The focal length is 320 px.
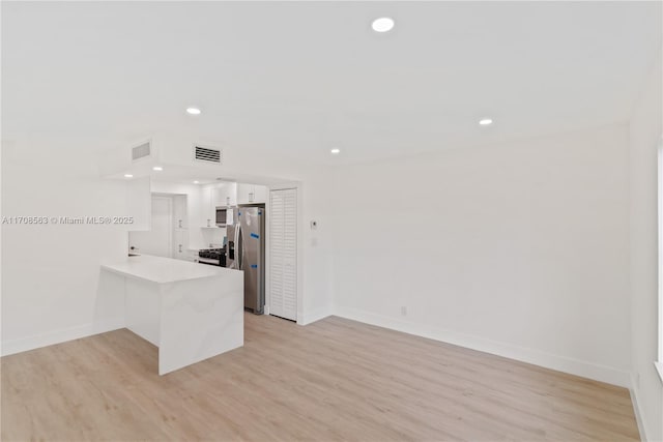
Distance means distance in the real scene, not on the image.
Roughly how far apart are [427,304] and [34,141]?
4.94m

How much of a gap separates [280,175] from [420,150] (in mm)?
1822

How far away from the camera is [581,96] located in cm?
227

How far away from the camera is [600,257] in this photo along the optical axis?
9.61 ft

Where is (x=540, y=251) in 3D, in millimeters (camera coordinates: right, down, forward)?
(2149, 309, 3250)

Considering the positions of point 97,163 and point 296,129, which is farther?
point 97,163

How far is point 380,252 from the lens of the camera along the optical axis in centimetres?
451

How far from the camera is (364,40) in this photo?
1.56 meters

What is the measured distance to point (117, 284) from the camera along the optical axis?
174 inches

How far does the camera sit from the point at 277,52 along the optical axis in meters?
1.65

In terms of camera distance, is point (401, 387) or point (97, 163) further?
point (97, 163)

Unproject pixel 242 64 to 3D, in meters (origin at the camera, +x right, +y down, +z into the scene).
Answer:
(-0.50, -0.89, 1.79)

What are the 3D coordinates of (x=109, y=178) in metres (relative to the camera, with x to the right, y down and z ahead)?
(-3.05, -0.58, 4.33)

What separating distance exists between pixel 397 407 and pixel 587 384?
1.82 meters

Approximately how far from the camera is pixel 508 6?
132 cm

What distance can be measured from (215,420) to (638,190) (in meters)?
3.55

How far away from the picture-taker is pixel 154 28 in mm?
1448

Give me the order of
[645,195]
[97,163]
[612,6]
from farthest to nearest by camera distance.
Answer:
[97,163], [645,195], [612,6]

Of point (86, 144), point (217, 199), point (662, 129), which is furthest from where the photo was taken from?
point (217, 199)

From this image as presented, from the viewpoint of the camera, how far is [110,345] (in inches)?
151

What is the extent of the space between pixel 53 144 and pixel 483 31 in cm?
442

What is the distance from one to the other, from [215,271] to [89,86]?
2306 mm
